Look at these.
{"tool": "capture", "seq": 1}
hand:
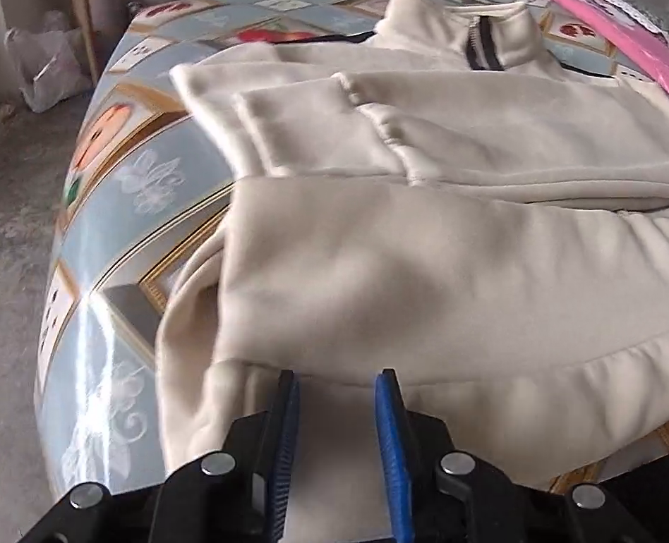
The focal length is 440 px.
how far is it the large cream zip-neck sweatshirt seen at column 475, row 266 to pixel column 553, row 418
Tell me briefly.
70 millimeters or so.

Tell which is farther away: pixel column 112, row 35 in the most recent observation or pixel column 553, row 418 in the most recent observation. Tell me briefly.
The more distant is pixel column 112, row 35 in the most recent observation.

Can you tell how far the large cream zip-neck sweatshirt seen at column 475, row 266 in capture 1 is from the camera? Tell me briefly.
I'd say 172 millimeters.

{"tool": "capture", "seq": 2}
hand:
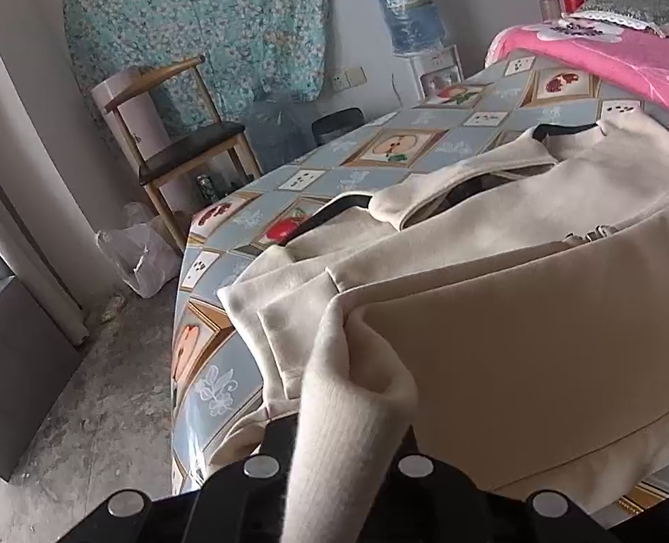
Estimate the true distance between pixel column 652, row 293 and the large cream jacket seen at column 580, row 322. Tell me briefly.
~40 millimeters

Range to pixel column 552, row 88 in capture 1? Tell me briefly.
323 millimeters, roughly.

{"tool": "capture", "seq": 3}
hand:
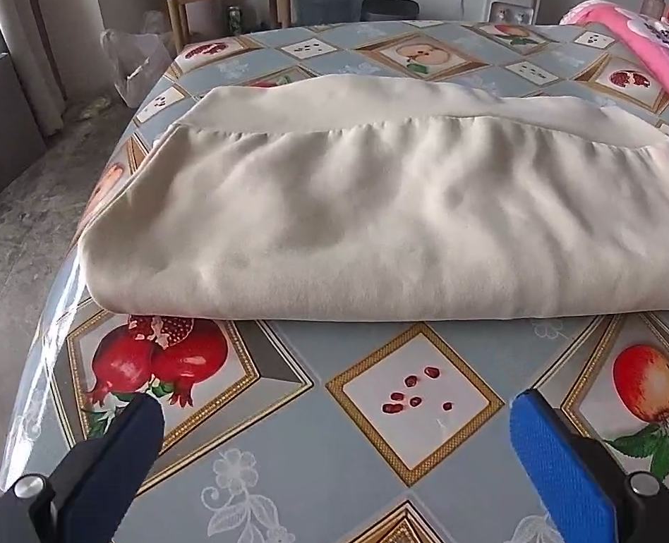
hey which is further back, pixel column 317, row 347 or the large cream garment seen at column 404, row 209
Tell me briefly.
The more distant is the large cream garment seen at column 404, row 209.

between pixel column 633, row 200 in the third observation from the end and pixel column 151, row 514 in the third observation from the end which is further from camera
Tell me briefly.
My answer is pixel column 633, row 200 in the third observation from the end.

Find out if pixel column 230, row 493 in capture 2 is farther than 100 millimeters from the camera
No.

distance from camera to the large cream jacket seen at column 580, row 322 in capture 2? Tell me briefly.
That's 135 millimeters.

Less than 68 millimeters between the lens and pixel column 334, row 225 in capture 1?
No.

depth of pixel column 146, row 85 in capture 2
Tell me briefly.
1491 millimeters from the camera.

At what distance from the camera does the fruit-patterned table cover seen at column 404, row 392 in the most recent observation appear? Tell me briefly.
The depth is 215 millimeters.

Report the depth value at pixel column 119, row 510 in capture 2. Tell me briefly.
64 millimeters or so.

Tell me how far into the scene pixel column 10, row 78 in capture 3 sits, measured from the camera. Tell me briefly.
969 millimeters or so.

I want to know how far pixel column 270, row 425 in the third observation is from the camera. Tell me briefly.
204 millimeters.

